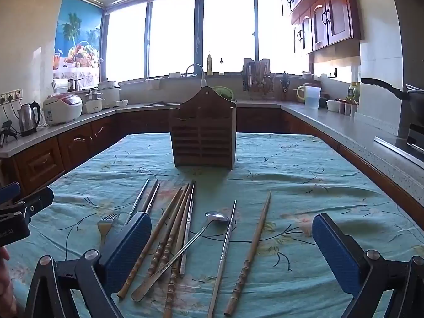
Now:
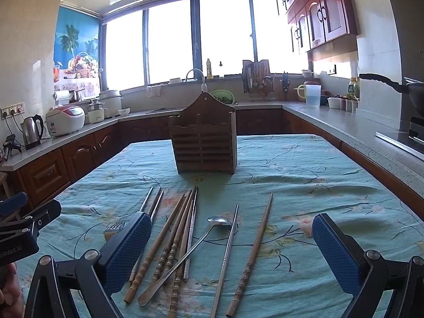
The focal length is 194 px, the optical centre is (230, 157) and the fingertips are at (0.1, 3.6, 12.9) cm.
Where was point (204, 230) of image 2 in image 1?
[201, 225]
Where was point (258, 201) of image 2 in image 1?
[257, 198]
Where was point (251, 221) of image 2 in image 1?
[250, 218]
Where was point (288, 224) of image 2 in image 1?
[287, 222]
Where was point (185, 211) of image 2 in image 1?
[181, 205]
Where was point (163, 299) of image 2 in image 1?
[159, 295]
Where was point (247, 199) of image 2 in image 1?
[245, 196]
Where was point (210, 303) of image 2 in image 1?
[207, 300]
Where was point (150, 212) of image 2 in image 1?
[146, 205]
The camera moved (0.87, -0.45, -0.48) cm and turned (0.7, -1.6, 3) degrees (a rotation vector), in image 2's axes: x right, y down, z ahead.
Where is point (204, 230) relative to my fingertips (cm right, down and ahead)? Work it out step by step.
Match in image 1: (201, 225)
Lens distortion: small
Corrected for the turn = (201, 225) rotated by (-0.7, 1.6, -3) degrees = (210, 229)
Shift in x = 210 - 204 = 6 px, too small to triangulate
Depth by eye: about 24.6 cm
Right of the camera: about -3.5 cm
Down from the camera: about 9.9 cm
Offset = (right, down, depth) - fingertips = (-3.5, 9.9, 24.6) - (0.1, 3.6, 12.9) = (-3.6, 6.3, 11.7) cm
Would closing now pinch that exact spot? no
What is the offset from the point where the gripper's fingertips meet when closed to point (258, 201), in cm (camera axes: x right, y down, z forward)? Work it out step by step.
Match in image 1: (257, 198)
Lens distortion: small
Corrected for the turn = (257, 198) rotated by (-0.7, 1.6, -3) degrees = (265, 199)
Shift in x = 265 - 258 = 7 px, too small to triangulate
Depth by eye: about 30.4 cm
Right of the camera: about 4.5 cm
Down from the camera: about 7.2 cm
Offset = (right, down, depth) - fingertips = (4.5, 7.2, 30.4) - (0.1, 3.6, 12.9) = (4.4, 3.6, 17.5) cm
Would closing now pinch that exact spot? no
